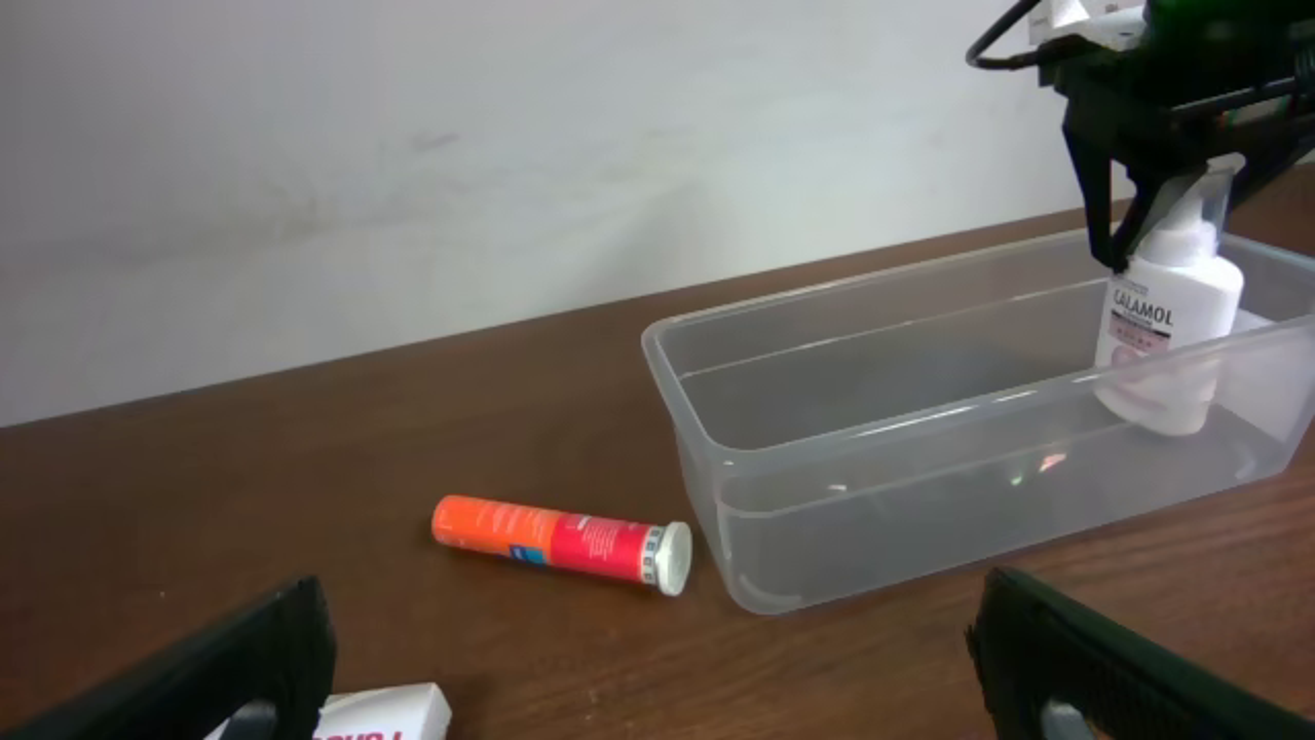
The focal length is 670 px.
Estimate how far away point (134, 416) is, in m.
0.570
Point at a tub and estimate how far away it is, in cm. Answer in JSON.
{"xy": [863, 504], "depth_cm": 28.6}
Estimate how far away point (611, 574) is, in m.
0.320
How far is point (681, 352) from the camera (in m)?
0.363
